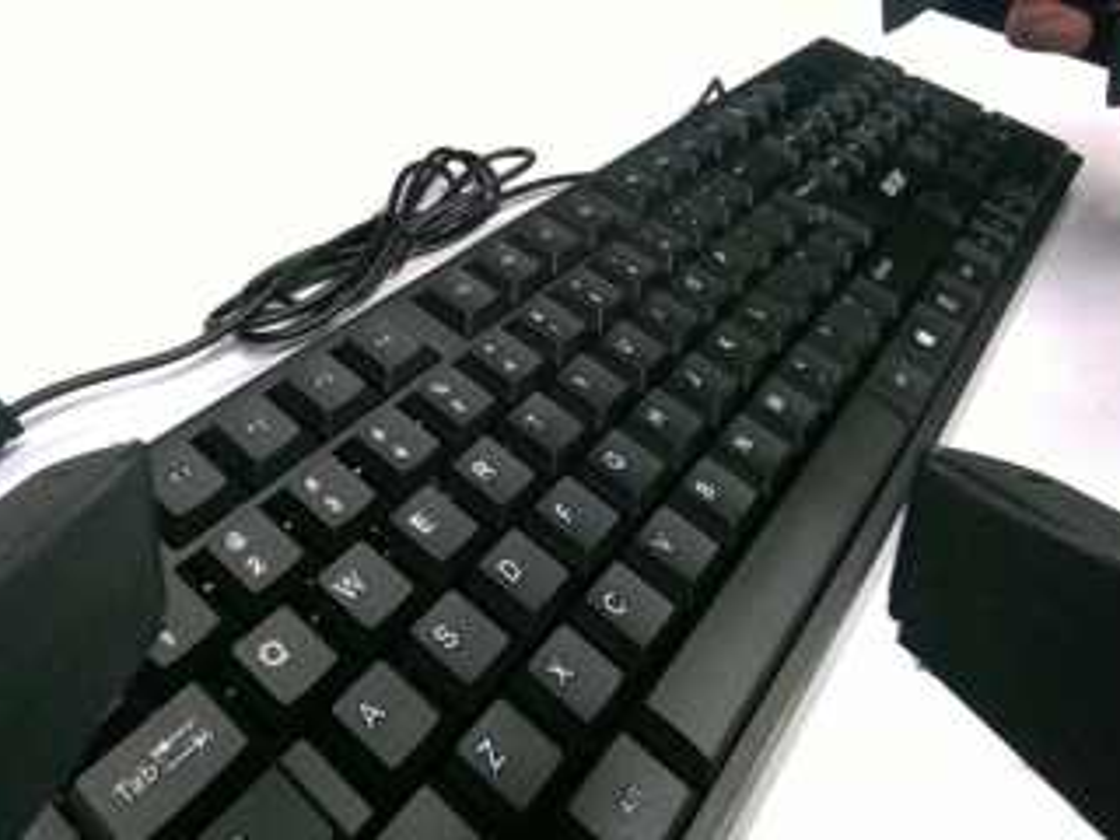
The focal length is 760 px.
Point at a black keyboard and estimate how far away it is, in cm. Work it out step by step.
Pixel: (526, 516)
Edges: (295, 354), (827, 636)
Apparent size = sqrt((827 - 295)^2 + (636 - 354)^2) = 602 px
Real size ≈ 13.0 cm
Distance = focal length * real size / apparent size = 760 * 13.0 / 602 = 16.4 cm
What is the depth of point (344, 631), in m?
0.136
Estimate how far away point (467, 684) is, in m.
0.131
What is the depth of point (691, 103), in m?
0.330
